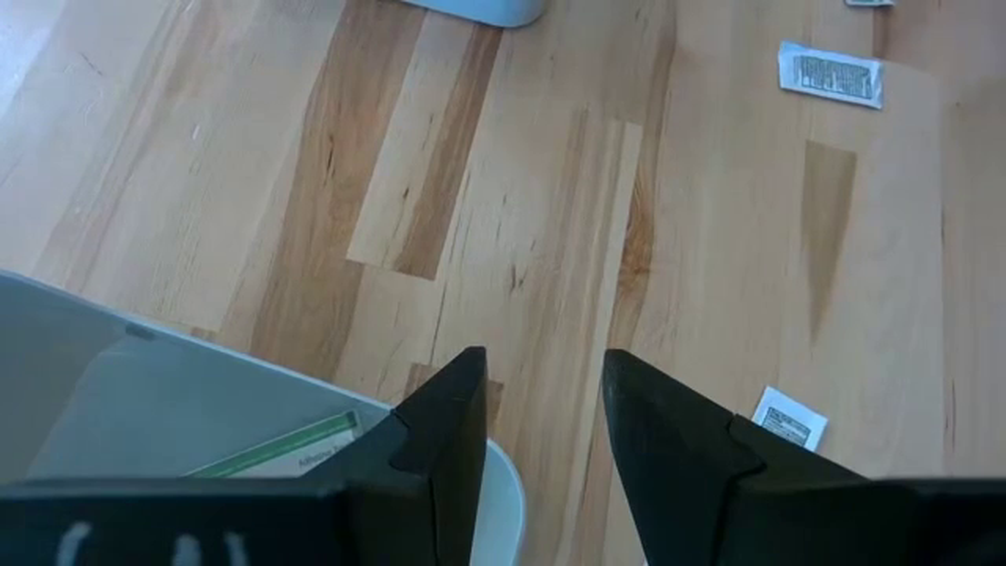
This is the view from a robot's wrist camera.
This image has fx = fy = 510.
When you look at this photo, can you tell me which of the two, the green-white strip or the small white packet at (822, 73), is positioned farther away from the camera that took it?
small white packet
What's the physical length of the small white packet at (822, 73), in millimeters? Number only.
66
